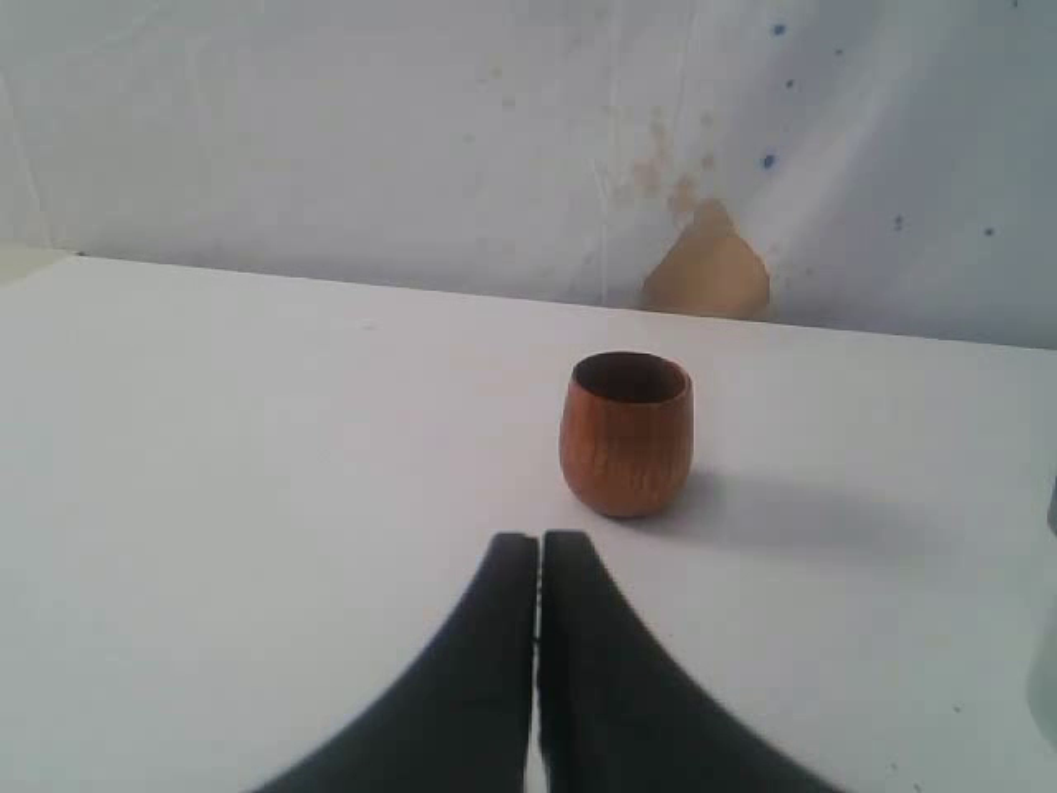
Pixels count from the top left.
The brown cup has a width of seven centimetres.
